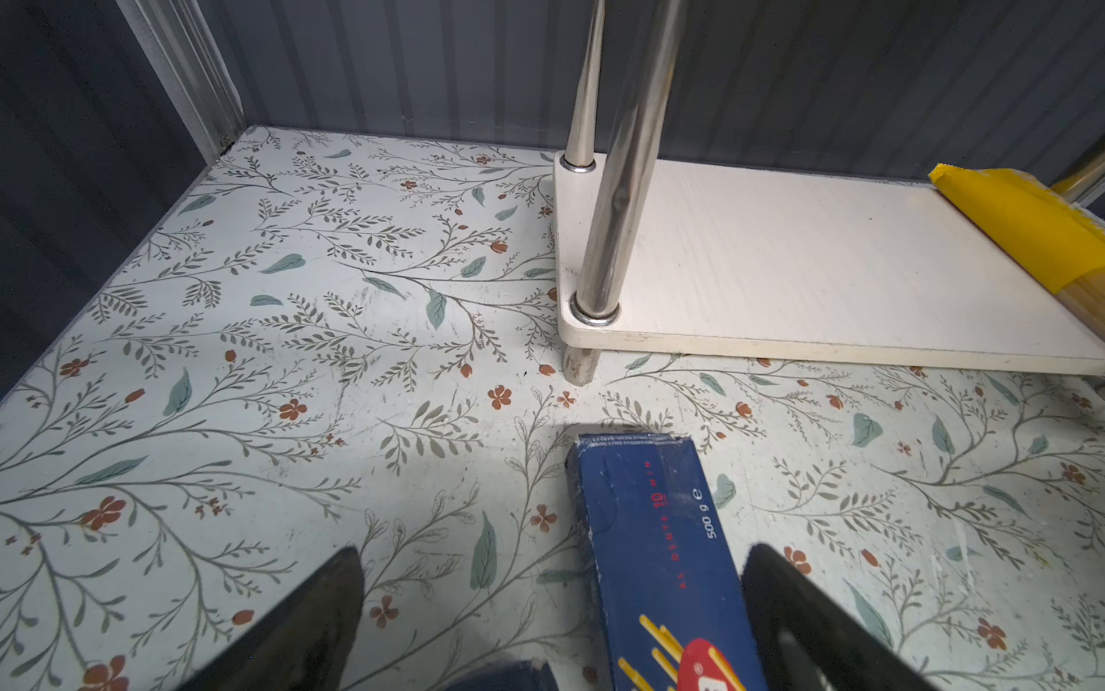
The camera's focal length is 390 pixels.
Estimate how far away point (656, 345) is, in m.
0.231
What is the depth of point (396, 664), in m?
0.176
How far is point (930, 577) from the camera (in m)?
0.223
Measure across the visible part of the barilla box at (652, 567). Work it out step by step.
Actual size ≈ 6.8 cm
Endpoints: (592, 580), (729, 551)
Size in pixels = √((729 − 592)² + (580 − 551)²) = 140 px
